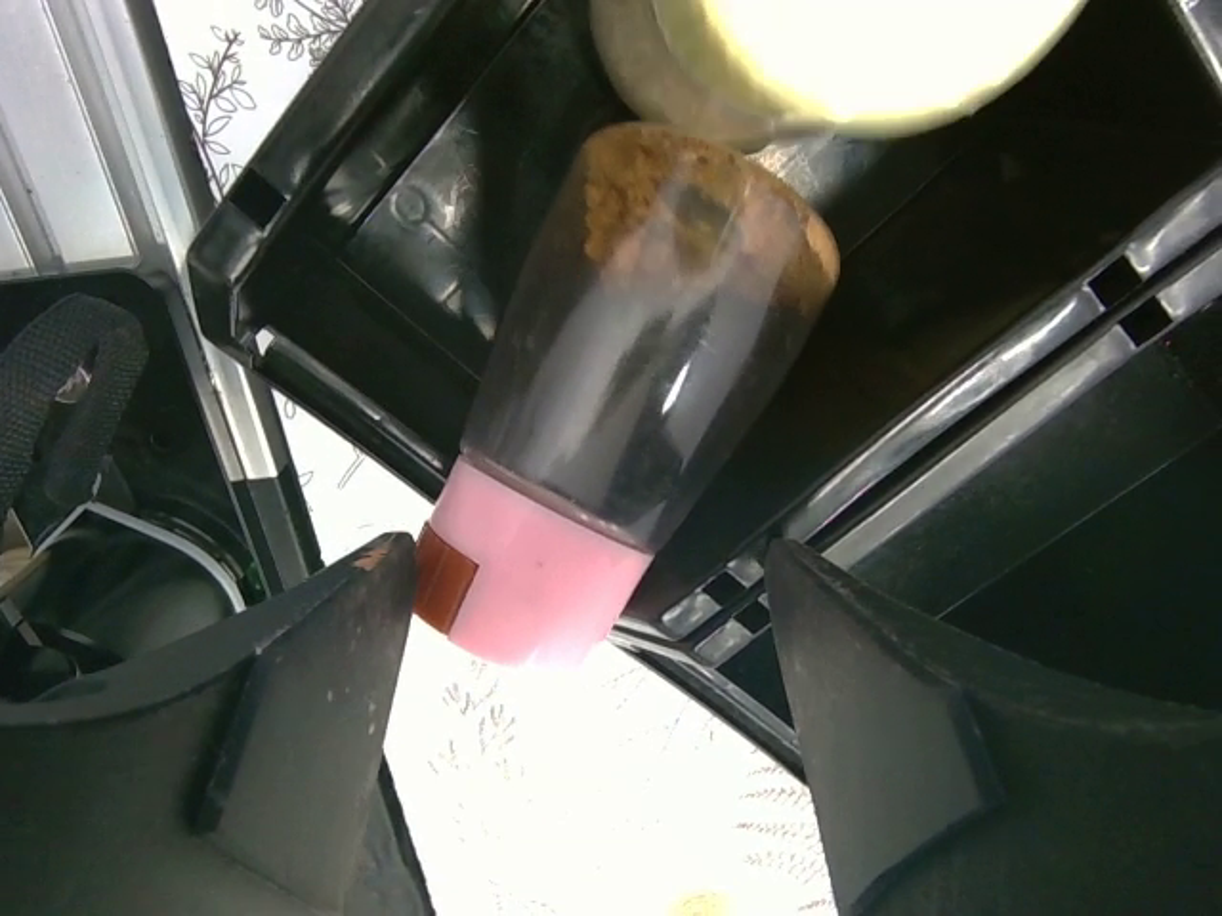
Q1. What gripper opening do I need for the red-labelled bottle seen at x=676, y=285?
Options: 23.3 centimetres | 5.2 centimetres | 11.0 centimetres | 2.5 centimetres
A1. 5.2 centimetres

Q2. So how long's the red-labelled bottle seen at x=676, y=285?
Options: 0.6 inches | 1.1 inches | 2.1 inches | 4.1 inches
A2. 4.1 inches

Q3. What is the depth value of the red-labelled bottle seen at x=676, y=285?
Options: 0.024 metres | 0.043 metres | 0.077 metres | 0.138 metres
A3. 0.138 metres

